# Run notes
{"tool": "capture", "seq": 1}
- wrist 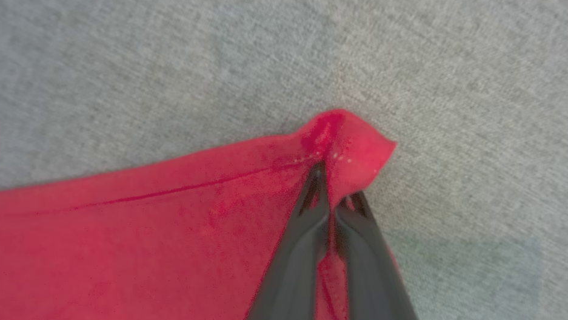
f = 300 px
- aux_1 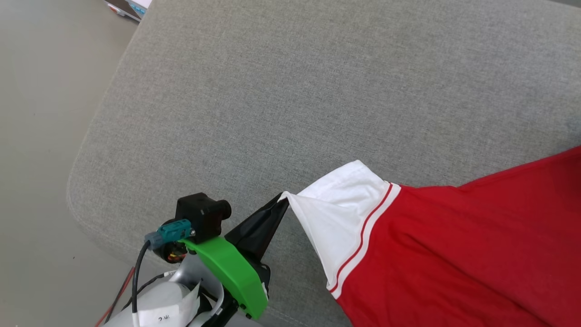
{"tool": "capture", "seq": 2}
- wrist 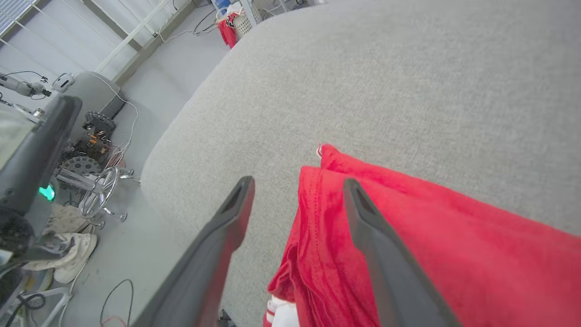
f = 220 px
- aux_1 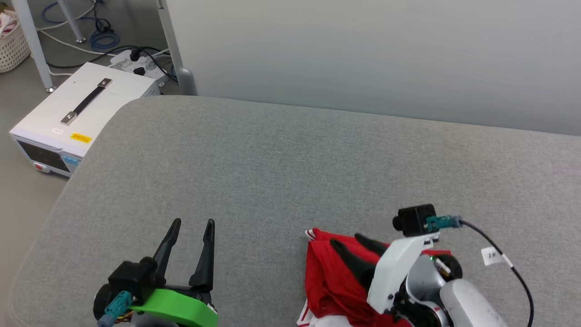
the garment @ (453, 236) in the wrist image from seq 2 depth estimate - 134 millimetres
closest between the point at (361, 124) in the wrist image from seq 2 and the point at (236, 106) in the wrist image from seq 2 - the point at (361, 124) in the wrist image from seq 2
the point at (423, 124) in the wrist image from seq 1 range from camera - 88 millimetres
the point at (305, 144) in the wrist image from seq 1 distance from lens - 89 millimetres
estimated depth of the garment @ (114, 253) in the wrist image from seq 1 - 102 millimetres
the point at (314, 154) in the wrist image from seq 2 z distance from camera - 235 millimetres
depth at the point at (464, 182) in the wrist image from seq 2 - 158 millimetres
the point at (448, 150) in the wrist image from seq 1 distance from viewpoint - 89 millimetres
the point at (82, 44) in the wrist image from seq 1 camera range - 88 millimetres
